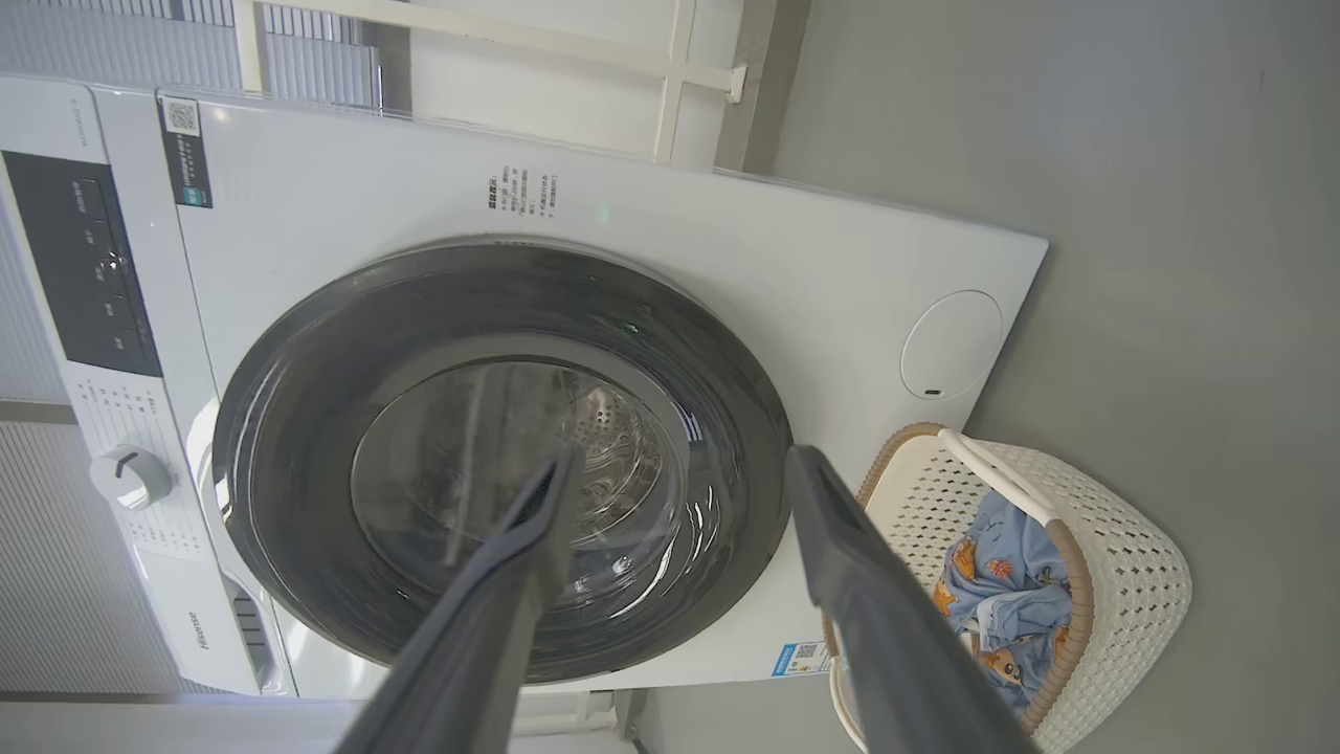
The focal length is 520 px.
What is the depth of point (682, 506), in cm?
47.7
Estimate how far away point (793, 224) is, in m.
0.379
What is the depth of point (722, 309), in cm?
40.2
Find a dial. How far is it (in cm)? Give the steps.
Location: (131, 478)
Edges: (115, 447), (148, 506)
Size in the image = √((148 − 115)² + (506 − 447)²) = 68 px
Real size ≈ 5.1 cm
Depth = focal length × real size ÷ size in the image = 520 × 5.1 ÷ 68 = 39.0 cm
